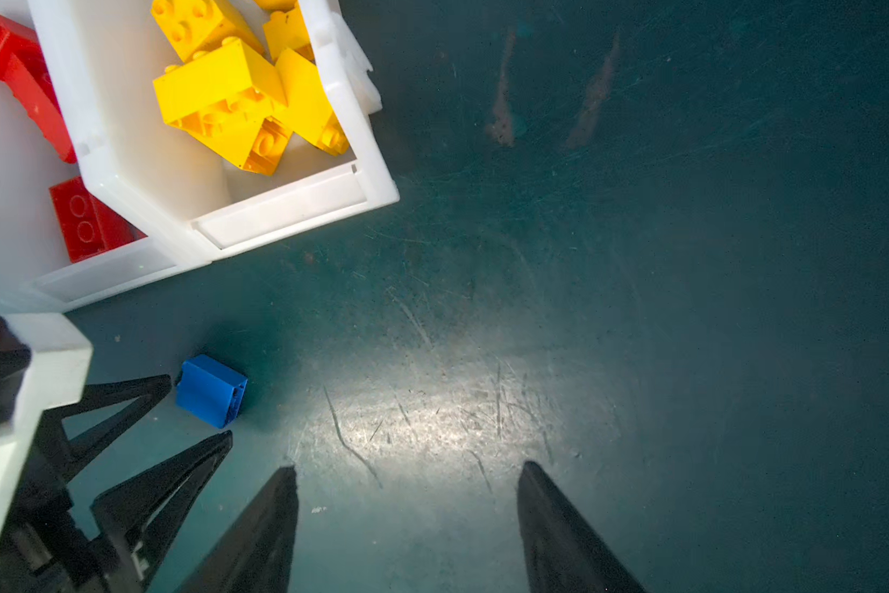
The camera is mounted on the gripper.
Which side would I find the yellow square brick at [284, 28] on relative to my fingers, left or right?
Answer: I'd say left.
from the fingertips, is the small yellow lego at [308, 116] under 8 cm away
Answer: No
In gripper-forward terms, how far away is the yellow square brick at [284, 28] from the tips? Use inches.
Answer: It's 7 in.
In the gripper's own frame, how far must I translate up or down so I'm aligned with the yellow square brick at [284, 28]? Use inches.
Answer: It's 5 in up.
